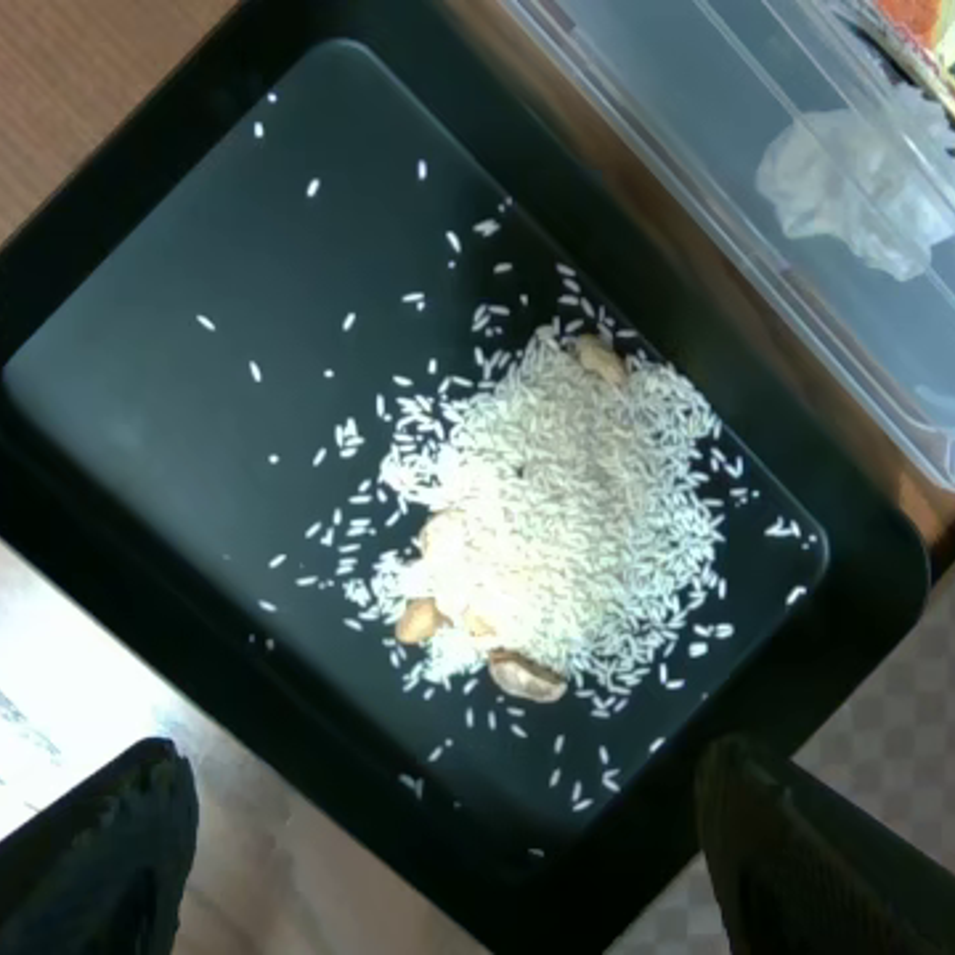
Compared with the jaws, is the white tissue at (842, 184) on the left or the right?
Right for the white tissue at (842, 184).
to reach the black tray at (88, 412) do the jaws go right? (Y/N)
N
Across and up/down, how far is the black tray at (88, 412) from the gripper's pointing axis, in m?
Move the gripper 0.110 meters left and 0.028 meters down.
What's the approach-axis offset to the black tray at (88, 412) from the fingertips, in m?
It's 0.181 meters.
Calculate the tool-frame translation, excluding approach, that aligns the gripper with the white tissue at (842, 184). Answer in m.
It's 0.113 meters right and 0.041 meters up.
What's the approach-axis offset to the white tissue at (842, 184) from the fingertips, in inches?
7.1 inches.
